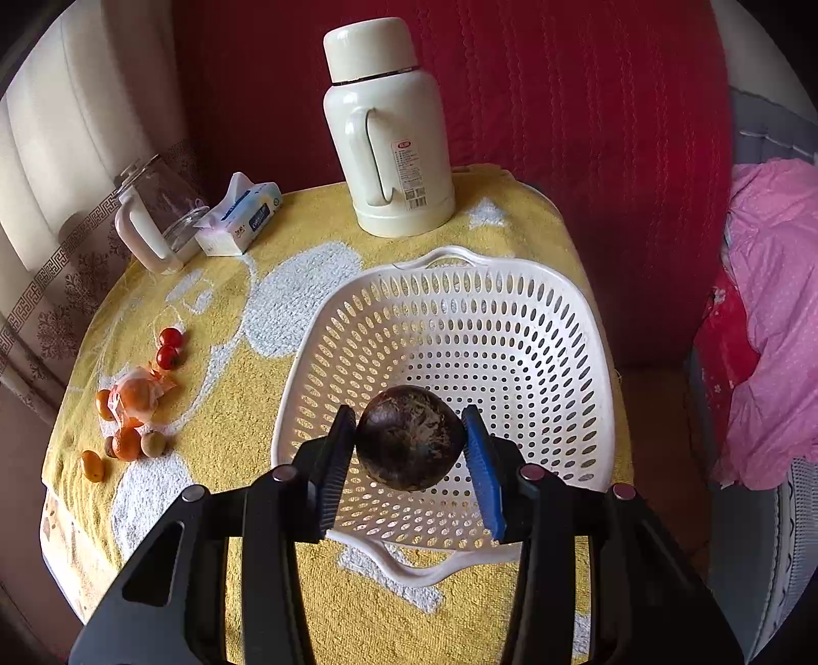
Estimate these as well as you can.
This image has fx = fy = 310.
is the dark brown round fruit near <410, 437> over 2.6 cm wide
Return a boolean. True
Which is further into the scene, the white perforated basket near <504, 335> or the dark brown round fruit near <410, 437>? The white perforated basket.
